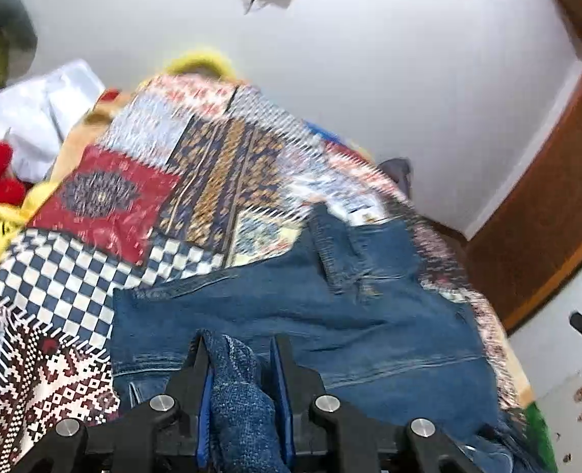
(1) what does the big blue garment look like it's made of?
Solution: It looks like denim.
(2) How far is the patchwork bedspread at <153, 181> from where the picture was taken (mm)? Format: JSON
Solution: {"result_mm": 428}
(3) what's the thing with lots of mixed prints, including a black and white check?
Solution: It's a patchwork quilt or bedspread.
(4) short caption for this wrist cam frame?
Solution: Denim garment on a patchwork cover
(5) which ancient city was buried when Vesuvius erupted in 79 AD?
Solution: Pompeii was buried by that eruption, along with nearby Herculaneum.
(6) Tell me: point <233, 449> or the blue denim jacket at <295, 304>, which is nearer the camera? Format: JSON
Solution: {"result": "point <233, 449>"}
